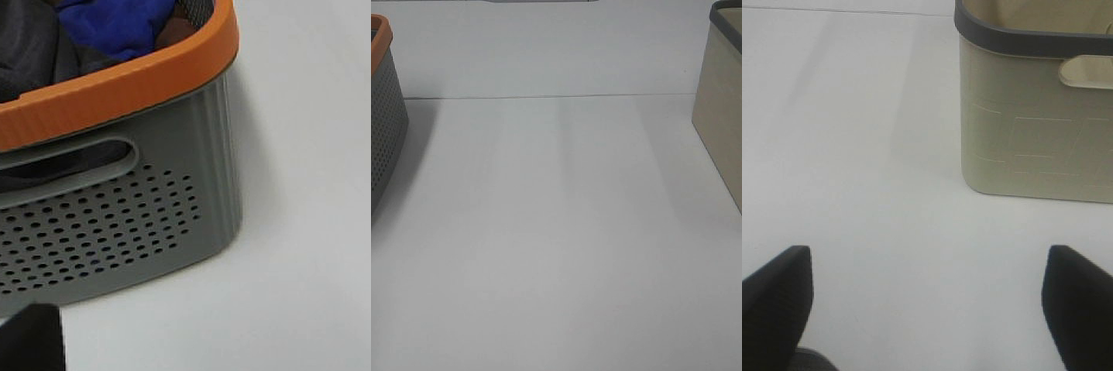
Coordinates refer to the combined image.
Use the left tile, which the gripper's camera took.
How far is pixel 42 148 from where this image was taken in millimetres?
308

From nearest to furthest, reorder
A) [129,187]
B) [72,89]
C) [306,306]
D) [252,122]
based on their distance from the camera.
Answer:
[72,89]
[129,187]
[306,306]
[252,122]

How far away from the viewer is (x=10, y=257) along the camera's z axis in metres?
0.376

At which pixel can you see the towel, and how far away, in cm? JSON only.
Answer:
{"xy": [18, 31], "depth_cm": 50.9}

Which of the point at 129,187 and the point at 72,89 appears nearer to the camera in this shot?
the point at 72,89

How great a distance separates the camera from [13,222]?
35.0 cm

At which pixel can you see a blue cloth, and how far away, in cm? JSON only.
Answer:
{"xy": [120, 4], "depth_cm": 53.5}

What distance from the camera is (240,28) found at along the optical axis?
63.7cm

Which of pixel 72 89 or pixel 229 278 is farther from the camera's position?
pixel 229 278

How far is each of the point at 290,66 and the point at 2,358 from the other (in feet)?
1.713

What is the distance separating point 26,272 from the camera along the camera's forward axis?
39.1 cm

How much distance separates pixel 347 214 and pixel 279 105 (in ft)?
0.470

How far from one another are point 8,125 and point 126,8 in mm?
276

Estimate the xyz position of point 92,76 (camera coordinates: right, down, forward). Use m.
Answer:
(-0.044, -0.052, 0.289)

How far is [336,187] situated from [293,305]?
0.375 ft

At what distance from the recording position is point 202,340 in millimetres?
398

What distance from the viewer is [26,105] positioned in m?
0.283

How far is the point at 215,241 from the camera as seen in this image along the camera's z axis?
0.426m

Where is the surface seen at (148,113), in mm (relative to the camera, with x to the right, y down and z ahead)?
(-19, -38, 311)
